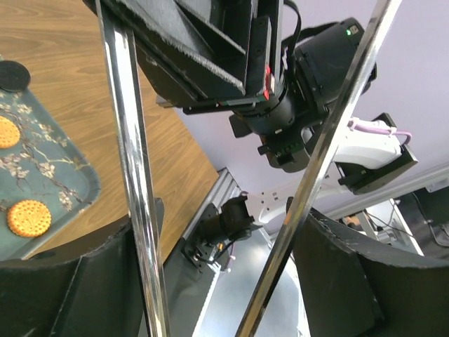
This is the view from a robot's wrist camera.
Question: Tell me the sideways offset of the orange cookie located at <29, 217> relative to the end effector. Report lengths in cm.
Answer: left 24.9 centimetres

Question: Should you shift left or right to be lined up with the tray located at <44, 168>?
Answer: left

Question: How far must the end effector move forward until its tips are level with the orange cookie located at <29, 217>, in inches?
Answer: about 3.7 inches

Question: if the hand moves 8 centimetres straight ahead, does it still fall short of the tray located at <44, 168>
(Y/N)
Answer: Y

